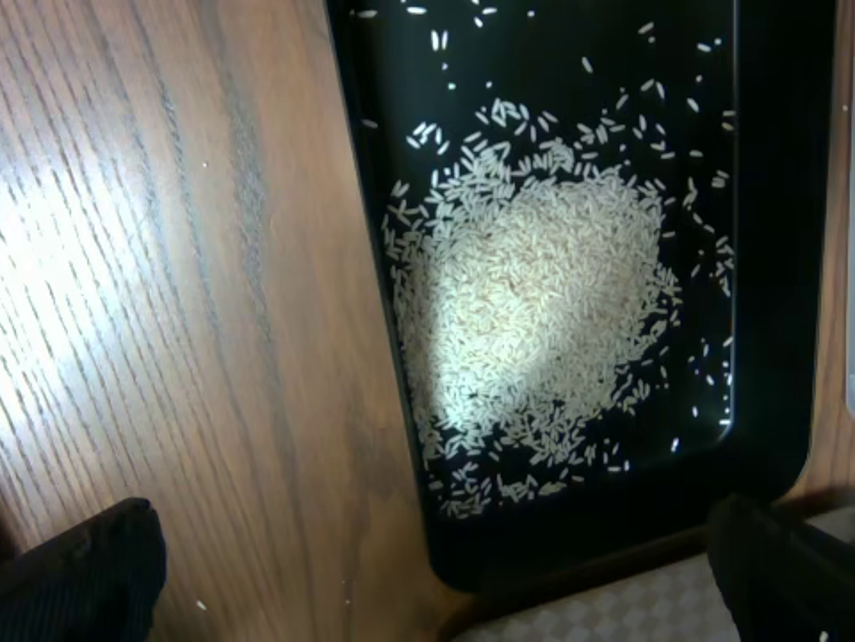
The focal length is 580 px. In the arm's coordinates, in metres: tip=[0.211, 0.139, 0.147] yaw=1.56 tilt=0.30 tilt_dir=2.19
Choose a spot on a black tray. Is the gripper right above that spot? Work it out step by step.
Black tray: pixel (517, 543)
Spot straight below the gripper: (338, 301)
Offset right in the picture ≈ 0.081 m
Offset up in the picture ≈ -0.124 m
Picture right, in the arm's axes = (cos(yaw), sin(yaw)) = (cos(1.56), sin(1.56)) = (0.011, 1.000)
Picture up, in the arm's axes = (-sin(yaw), cos(yaw)) = (-1.000, 0.011)
Move = offset right · picture right + offset up · picture up = 0.081 · (0.011, 1.000) + (-0.124) · (-1.000, 0.011) = (0.125, 0.080) m
Goal = tip + move = (0.211, 0.139) + (0.125, 0.080) = (0.336, 0.219) m
Length of the move = √(0.125² + 0.080²) = 0.148 m
Lined up (within 0.02 m)? 0.148 ≥ 0.02, so no
